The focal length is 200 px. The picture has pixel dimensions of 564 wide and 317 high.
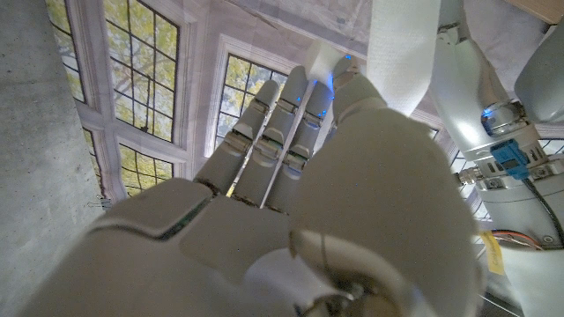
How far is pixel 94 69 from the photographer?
494 millimetres

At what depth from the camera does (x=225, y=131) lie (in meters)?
0.554

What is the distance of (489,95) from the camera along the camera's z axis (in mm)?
167

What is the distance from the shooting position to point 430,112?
0.566 metres

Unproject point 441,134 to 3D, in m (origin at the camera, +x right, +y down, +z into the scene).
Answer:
(0.472, -0.087, 0.596)

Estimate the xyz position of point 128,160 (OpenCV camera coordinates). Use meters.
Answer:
(-0.493, -0.013, 0.613)

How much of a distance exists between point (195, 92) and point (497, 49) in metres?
0.818

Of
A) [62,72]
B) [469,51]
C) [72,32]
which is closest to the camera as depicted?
[469,51]

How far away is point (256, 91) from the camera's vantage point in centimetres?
50.8

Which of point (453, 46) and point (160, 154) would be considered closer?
point (453, 46)

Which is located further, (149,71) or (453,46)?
(149,71)

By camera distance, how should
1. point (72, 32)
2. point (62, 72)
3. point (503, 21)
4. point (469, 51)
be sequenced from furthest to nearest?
point (62, 72) → point (503, 21) → point (72, 32) → point (469, 51)

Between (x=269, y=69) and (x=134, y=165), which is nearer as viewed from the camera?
(x=269, y=69)

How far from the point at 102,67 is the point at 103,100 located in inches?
3.28

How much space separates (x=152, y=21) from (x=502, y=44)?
892 millimetres

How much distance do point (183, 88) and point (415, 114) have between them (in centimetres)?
64.1

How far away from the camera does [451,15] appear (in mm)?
171

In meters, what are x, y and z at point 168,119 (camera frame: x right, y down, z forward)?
(-0.323, -0.117, 0.541)

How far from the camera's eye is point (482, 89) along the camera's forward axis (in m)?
0.170

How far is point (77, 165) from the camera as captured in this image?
2.499 ft

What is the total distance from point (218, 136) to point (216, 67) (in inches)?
6.67

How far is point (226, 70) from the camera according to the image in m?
0.488

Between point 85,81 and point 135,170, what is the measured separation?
250 mm
